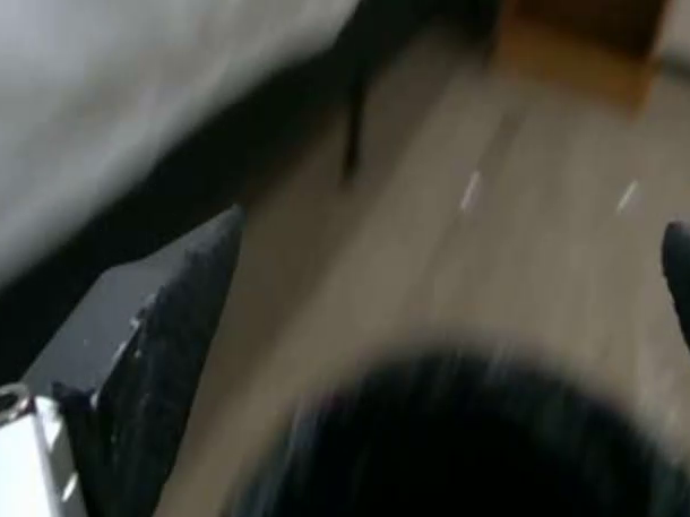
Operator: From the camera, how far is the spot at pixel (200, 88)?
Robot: 434 mm
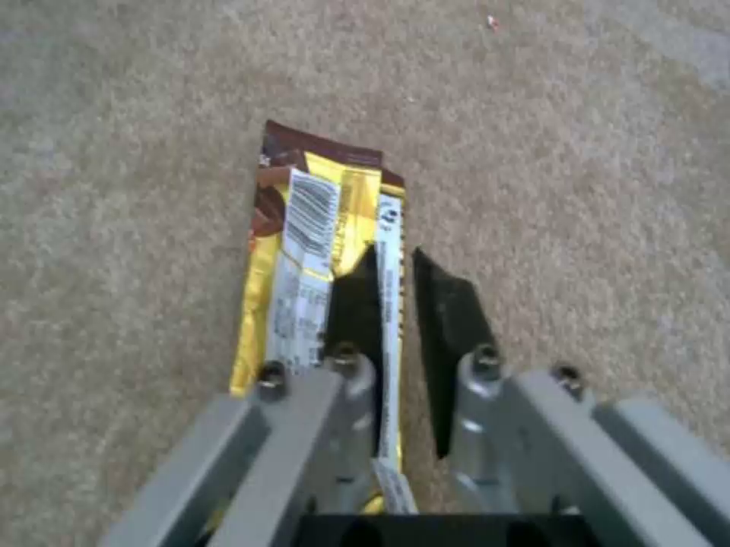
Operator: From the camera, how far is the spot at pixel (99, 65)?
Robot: 206 mm
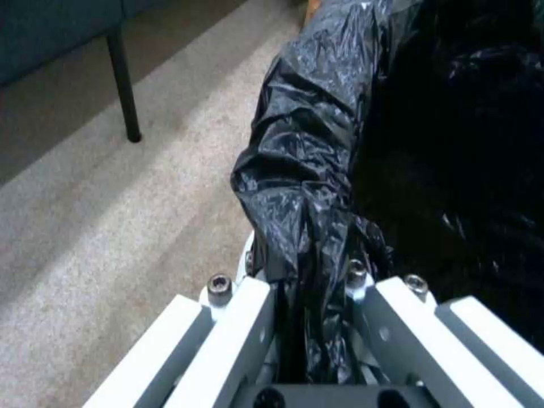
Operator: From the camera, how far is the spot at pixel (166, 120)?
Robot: 613 mm
